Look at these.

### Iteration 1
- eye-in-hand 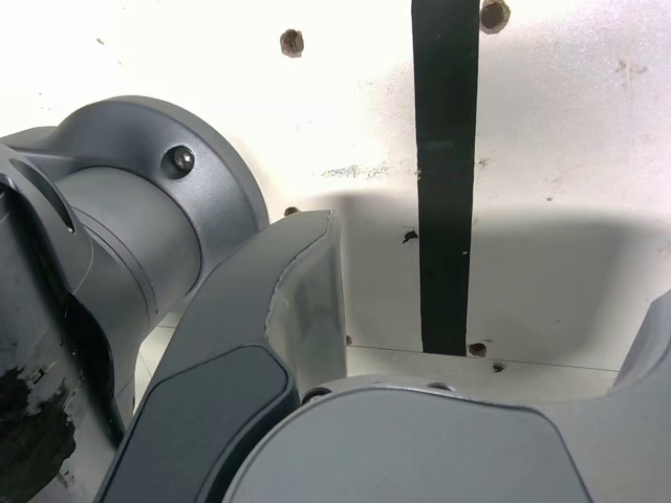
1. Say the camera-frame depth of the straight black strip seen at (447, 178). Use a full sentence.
Measured from the camera, the straight black strip seen at (447, 178) is 15.1 cm away.
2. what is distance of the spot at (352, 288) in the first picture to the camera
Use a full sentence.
Looking through the camera, the spot at (352, 288) in the first picture is about 18.9 cm away.
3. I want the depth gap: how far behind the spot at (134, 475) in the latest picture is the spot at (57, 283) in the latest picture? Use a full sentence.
Relative to the spot at (134, 475) in the latest picture, the spot at (57, 283) in the latest picture is further back by 4.9 cm.

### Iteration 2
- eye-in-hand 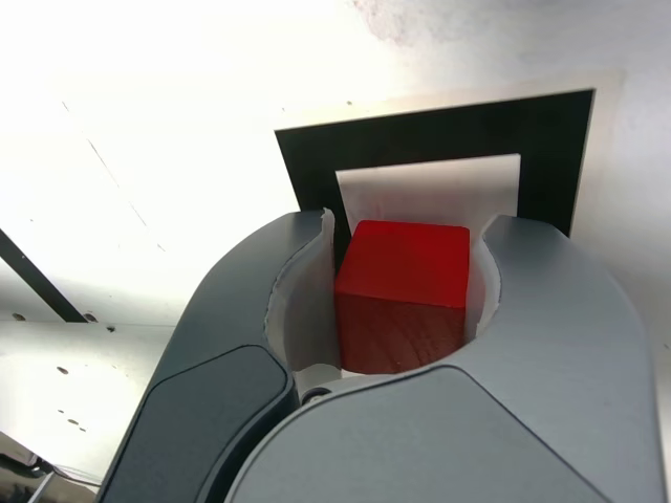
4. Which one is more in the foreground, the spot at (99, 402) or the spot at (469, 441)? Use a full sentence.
In the depth comparison of the spot at (99, 402) and the spot at (469, 441), the closer one is the spot at (469, 441).
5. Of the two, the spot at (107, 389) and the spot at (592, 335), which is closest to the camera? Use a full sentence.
Out of the spot at (107, 389) and the spot at (592, 335), closest to the camera is the spot at (592, 335).
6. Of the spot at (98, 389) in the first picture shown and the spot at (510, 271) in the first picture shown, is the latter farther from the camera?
yes

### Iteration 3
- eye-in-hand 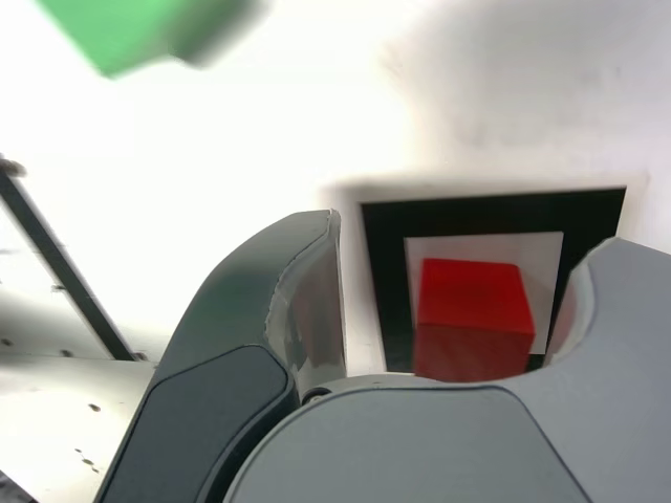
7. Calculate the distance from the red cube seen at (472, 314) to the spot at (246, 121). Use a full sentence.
As the crow flies, the red cube seen at (472, 314) to the spot at (246, 121) is 11.4 cm.

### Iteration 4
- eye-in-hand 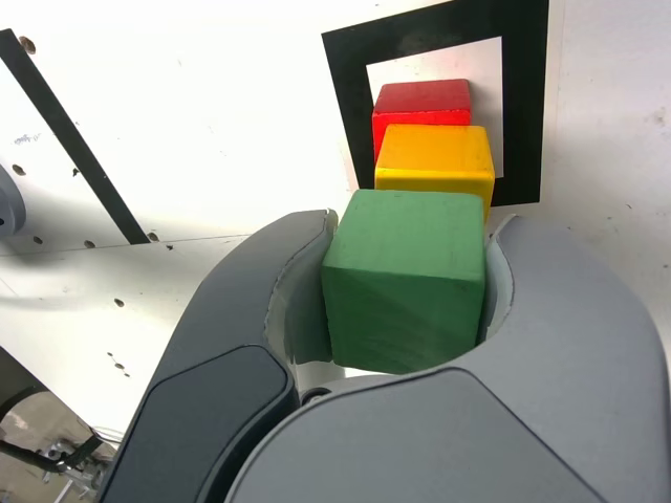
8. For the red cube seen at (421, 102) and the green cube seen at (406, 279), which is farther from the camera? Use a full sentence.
In terms of distance to the camera, between the red cube seen at (421, 102) and the green cube seen at (406, 279) the larger belongs to the red cube.
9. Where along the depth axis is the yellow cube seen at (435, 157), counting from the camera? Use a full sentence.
The distance from the camera to the yellow cube seen at (435, 157) is 14.6 cm.
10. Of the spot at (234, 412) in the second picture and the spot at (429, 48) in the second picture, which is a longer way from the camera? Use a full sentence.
For the spot at (234, 412) in the second picture versus the spot at (429, 48) in the second picture, the deeper object is the spot at (429, 48) in the second picture.
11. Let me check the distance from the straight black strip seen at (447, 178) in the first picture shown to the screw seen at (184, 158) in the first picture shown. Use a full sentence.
The straight black strip seen at (447, 178) in the first picture shown and the screw seen at (184, 158) in the first picture shown sit about 10.1 cm from each other.
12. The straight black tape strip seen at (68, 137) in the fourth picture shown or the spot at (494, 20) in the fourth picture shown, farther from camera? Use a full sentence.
Of the straight black tape strip seen at (68, 137) in the fourth picture shown and the spot at (494, 20) in the fourth picture shown, the one sitting further away is the straight black tape strip seen at (68, 137) in the fourth picture shown.
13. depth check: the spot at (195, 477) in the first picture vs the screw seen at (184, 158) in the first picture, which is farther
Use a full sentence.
Between the spot at (195, 477) in the first picture and the screw seen at (184, 158) in the first picture, the one lying at greater depth is the screw seen at (184, 158) in the first picture.
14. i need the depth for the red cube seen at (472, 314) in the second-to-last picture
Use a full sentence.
By my estimate, the red cube seen at (472, 314) in the second-to-last picture is 15.1 cm from the camera.
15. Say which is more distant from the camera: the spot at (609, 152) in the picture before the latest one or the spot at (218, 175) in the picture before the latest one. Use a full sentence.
Of the spot at (609, 152) in the picture before the latest one and the spot at (218, 175) in the picture before the latest one, the camera is farther from the spot at (218, 175) in the picture before the latest one.
